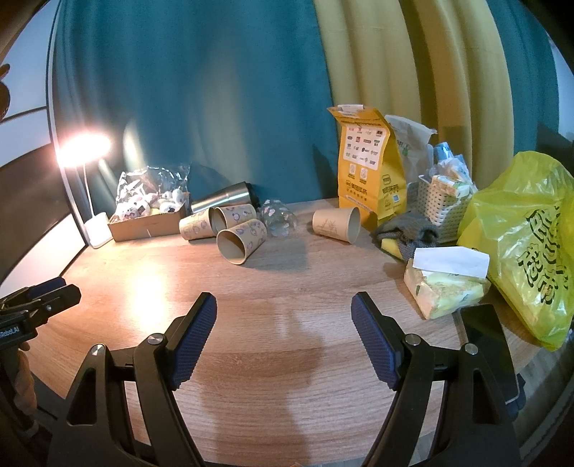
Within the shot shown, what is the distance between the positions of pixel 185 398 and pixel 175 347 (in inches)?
8.92

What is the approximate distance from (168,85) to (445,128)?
0.800 m

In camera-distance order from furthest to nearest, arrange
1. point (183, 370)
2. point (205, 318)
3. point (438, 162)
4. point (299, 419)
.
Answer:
1. point (438, 162)
2. point (299, 419)
3. point (205, 318)
4. point (183, 370)

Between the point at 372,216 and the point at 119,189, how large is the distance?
0.707m

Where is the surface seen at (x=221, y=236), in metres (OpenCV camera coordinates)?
(-0.128, 0.003, 0.437)

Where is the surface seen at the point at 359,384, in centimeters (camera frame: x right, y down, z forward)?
(8.8, 17.7, 20.8)

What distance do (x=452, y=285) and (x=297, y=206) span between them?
472 mm

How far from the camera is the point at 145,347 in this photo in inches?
2.56

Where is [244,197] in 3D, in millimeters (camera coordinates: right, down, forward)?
(-106, -97, 564)

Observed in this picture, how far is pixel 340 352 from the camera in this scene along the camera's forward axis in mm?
252

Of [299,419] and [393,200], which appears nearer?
[299,419]

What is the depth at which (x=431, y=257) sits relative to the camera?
0.872ft

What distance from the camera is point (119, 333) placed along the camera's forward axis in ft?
0.916

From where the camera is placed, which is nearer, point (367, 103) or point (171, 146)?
point (367, 103)

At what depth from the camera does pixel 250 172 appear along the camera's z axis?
2.034 ft

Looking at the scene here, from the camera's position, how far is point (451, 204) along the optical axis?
336 mm

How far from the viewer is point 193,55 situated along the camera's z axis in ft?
1.357

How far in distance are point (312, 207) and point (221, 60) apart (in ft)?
1.617

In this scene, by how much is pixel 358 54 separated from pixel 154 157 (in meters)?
0.656

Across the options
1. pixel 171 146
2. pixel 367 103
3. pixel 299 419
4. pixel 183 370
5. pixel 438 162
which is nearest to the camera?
pixel 183 370

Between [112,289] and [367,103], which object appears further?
[367,103]

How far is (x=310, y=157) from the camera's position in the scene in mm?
609

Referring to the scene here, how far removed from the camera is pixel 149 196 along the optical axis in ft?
1.812
